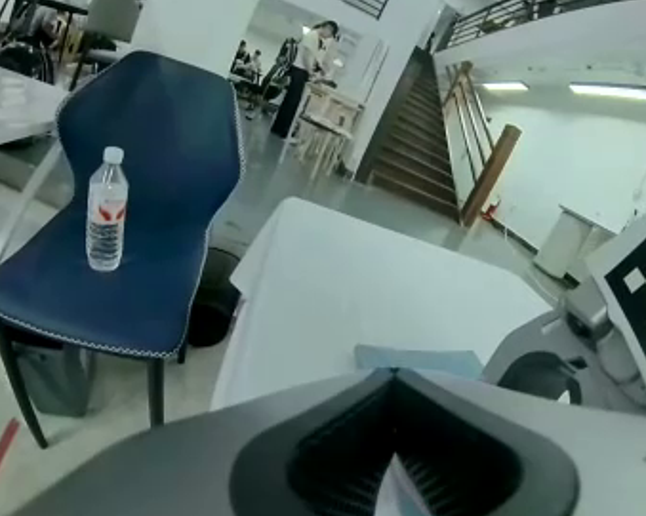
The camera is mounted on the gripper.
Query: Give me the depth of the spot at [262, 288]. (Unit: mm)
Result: The camera is 293 mm from the spot at [262, 288].
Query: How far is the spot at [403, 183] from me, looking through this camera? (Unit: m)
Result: I'd say 2.959 m.
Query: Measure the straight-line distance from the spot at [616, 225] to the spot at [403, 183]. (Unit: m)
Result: That's roughly 2.383 m.
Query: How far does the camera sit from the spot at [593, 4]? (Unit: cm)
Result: It's 140.2 cm away.
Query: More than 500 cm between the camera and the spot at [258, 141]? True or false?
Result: false
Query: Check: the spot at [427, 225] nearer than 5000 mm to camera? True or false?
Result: true
